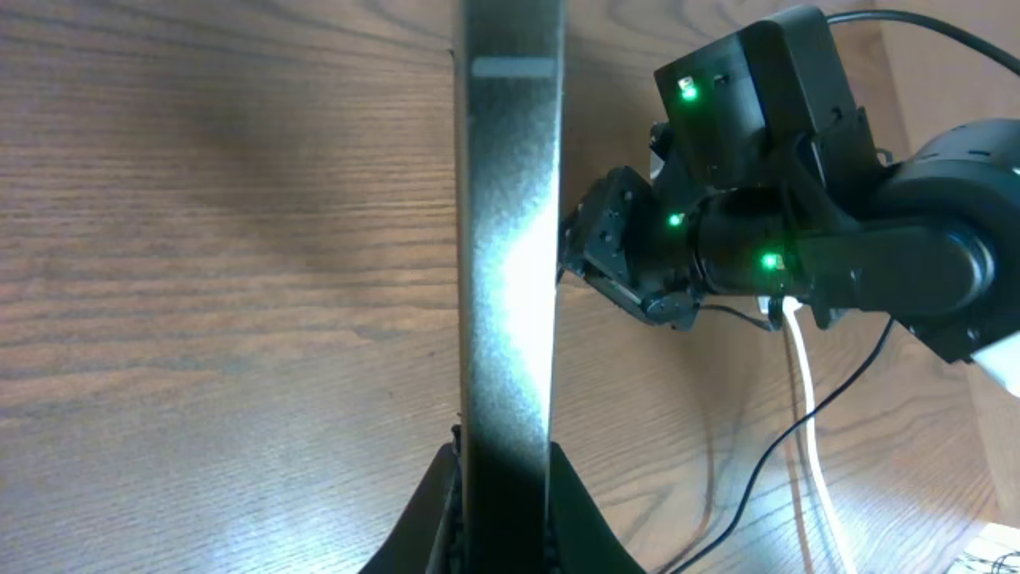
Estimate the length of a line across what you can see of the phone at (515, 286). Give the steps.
Actual size ~ 1.1 cm
Opposite edges: (459, 285), (553, 288)
Size in pixels = sqrt((553 - 459)**2 + (288 - 285)**2) = 94 px
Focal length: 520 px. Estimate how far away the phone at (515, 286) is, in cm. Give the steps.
Depth = focal length * actual size / size in pixels = 520 * 1.1 / 94 = 6.1 cm
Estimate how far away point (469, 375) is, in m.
0.061
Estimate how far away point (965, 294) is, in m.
0.164
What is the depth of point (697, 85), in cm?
21.6
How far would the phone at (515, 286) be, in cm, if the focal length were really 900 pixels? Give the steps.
Depth = focal length * actual size / size in pixels = 900 * 1.1 / 94 = 10.5 cm
